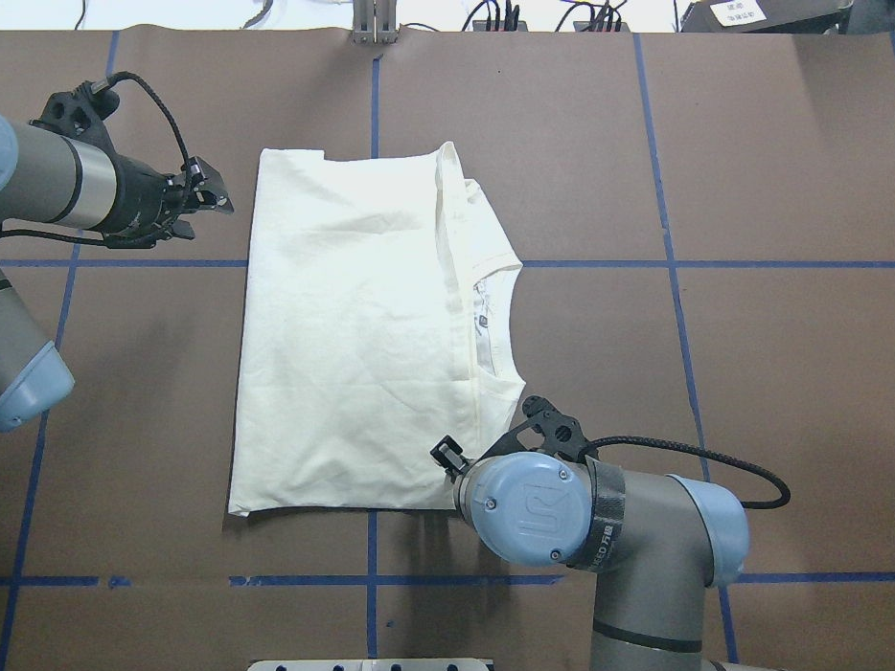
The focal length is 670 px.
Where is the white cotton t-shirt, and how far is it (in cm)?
(378, 291), 87.5 cm
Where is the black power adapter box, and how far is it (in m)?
(700, 16), 1.117 m
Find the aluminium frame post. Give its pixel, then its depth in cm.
(374, 22), 99.2 cm
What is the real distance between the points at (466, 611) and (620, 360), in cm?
36.3
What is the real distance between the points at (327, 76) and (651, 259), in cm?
54.6
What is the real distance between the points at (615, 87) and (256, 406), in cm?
71.4
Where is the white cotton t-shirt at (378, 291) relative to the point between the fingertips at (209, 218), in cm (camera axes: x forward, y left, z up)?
10.3, -19.3, -7.6
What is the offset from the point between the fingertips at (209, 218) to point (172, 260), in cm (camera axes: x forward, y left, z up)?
12.5, 8.4, -3.3
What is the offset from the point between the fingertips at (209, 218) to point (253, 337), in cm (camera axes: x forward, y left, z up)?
7.1, -3.6, -13.6
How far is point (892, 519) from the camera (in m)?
0.790
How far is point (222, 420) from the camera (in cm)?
82.2
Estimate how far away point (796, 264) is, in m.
0.903
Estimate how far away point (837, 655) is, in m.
0.735
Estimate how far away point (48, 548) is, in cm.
76.4
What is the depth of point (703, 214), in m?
0.932
